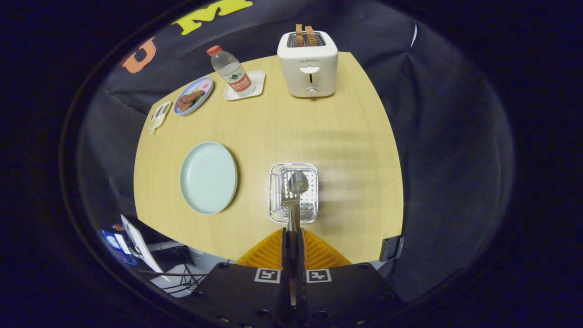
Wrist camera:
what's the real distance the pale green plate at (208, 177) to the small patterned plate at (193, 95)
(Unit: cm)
From the pale green plate at (208, 177) to the small patterned plate at (193, 95) it is 38.3 cm.

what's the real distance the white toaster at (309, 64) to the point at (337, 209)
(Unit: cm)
From the white toaster at (309, 64) to the point at (337, 209) it is 35.5 cm.

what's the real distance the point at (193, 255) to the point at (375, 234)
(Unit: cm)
From the point at (193, 255) to the point at (375, 234) it is 171.0 cm.

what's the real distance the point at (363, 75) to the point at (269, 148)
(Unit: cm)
From the point at (363, 75) to the point at (269, 148) it is 41.6 cm.

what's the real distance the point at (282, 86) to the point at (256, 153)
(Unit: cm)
From the point at (282, 86) to the point at (256, 153) it is 24.7 cm.

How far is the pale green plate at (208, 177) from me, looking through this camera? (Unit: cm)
The distance from the camera to the pale green plate at (208, 177) is 34.5 cm.

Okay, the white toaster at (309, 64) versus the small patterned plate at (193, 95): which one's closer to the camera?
Between the white toaster at (309, 64) and the small patterned plate at (193, 95), the one closer to the camera is the white toaster.

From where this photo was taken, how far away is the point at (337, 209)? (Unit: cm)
The estimated depth of the point at (337, 209) from the camera is 30.0 cm.

